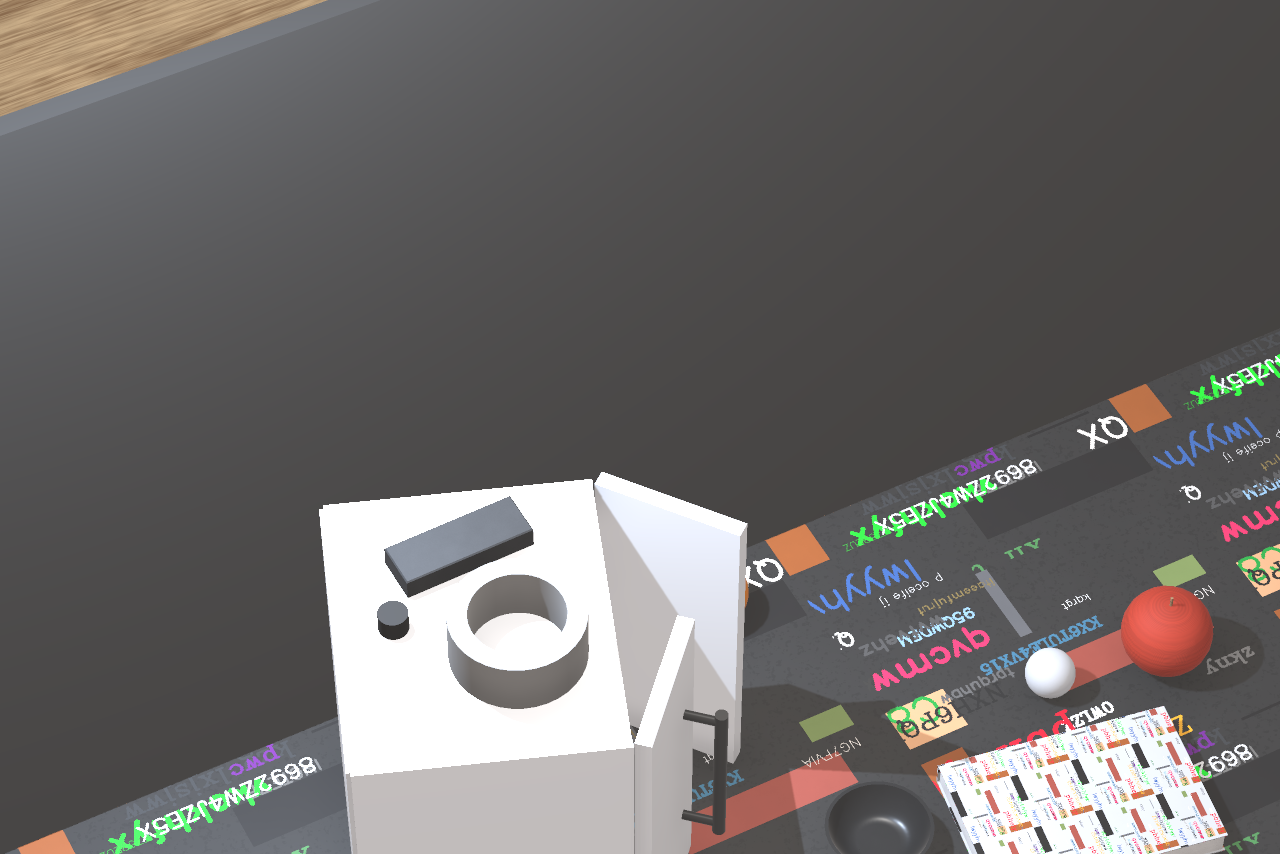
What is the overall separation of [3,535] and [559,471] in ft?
1.925

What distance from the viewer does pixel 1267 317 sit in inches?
175.89

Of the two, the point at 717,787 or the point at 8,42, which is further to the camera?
the point at 8,42

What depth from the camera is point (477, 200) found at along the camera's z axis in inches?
146.37

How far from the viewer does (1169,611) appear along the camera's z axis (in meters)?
3.563

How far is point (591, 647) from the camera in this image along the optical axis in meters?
3.241

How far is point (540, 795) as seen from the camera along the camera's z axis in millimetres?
3212

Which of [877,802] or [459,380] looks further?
[459,380]

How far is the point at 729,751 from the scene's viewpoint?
3.535 m

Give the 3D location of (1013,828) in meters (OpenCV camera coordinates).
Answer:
(0.307, 0.330, 3.480)

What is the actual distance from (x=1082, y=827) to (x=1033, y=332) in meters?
0.904

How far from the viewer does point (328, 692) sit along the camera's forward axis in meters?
4.130

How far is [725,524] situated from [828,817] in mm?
306

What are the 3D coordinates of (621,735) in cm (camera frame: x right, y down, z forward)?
(-1.4, 23.2, 318.7)

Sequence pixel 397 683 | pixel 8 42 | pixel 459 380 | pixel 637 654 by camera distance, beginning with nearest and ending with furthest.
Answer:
1. pixel 397 683
2. pixel 637 654
3. pixel 459 380
4. pixel 8 42

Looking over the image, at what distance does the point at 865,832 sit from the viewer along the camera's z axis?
3.499m

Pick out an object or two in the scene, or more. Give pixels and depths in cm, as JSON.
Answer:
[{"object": "book", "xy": [1085, 793], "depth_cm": 350.2}, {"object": "cap", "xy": [393, 620], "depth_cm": 323.4}]

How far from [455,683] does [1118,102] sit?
115.9 cm
